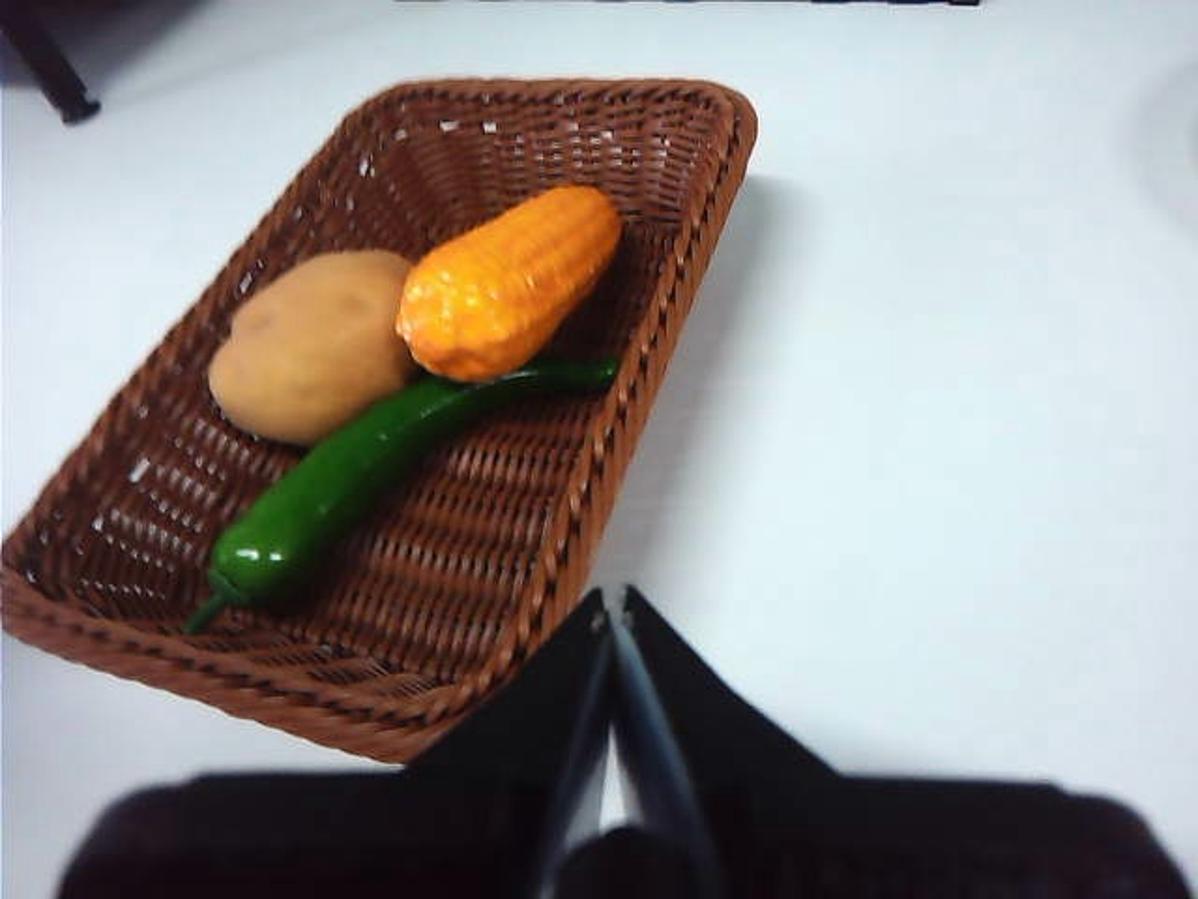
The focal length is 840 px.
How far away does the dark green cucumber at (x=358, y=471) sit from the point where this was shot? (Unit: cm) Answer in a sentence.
The dark green cucumber at (x=358, y=471) lies at roughly 29.2 centimeters from the camera.
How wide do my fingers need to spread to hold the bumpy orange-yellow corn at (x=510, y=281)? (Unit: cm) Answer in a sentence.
The width across the bumpy orange-yellow corn at (x=510, y=281) works out to 4.8 centimeters.
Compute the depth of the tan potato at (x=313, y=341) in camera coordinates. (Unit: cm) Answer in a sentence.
The z-distance from the camera to the tan potato at (x=313, y=341) is 29.8 centimeters.
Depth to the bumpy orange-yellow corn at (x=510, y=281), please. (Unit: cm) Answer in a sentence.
In camera coordinates, the bumpy orange-yellow corn at (x=510, y=281) has a depth of 28.6 centimeters.
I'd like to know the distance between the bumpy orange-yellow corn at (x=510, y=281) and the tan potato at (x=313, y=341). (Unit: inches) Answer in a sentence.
The distance of the bumpy orange-yellow corn at (x=510, y=281) from the tan potato at (x=313, y=341) is about 2.9 inches.
